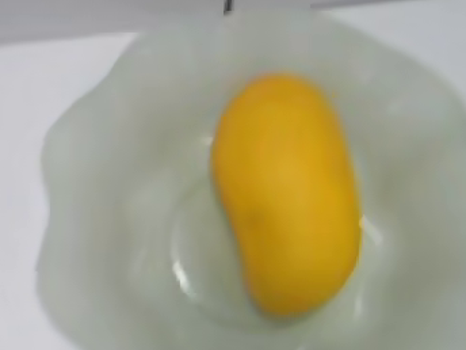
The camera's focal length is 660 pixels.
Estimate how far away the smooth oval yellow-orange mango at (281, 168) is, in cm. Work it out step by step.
True size ≈ 10.7 cm
Edges: (255, 81), (323, 302)
Size in the image = √((323 - 255)² + (302 - 81)²) = 231 px
Depth = focal length · true size / size in the image = 660 · 10.7 / 231 = 30.6 cm
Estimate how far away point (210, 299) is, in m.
0.339
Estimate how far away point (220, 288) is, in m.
0.339
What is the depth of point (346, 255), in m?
0.301
